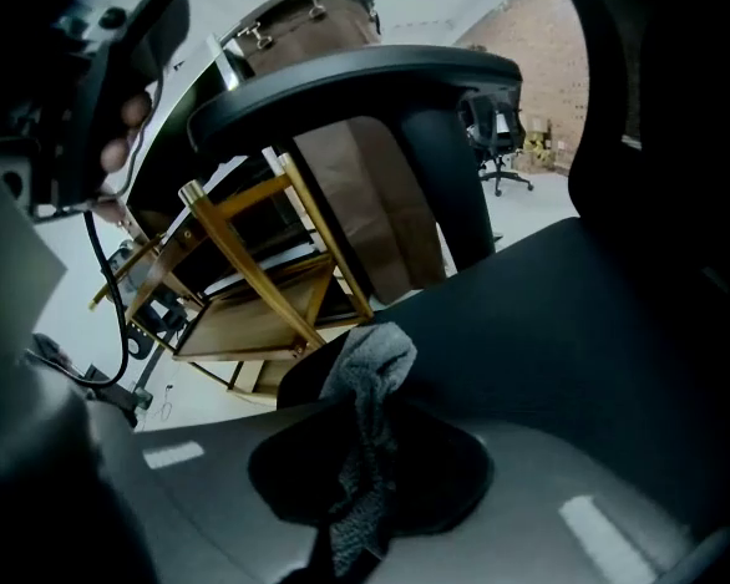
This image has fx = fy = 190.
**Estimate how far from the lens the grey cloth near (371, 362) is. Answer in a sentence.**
By my estimate, the grey cloth near (371, 362) is 10.6 cm from the camera.

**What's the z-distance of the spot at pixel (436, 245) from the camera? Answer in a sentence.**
Relative to the camera, the spot at pixel (436, 245) sits at a depth of 49.6 cm.

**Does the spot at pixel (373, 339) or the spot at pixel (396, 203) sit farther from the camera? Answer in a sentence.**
Looking at the spot at pixel (373, 339) and the spot at pixel (396, 203), the one further back is the spot at pixel (396, 203).

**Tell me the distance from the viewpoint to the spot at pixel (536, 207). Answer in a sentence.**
The spot at pixel (536, 207) appears at a camera distance of 114.7 cm.

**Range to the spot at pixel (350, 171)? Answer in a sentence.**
The spot at pixel (350, 171) is at a depth of 38.8 cm.

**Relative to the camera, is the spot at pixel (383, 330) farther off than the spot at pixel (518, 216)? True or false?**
False.

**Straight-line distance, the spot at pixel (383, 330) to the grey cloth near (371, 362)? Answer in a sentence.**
The grey cloth near (371, 362) lies at a distance from the spot at pixel (383, 330) of about 2.1 cm.

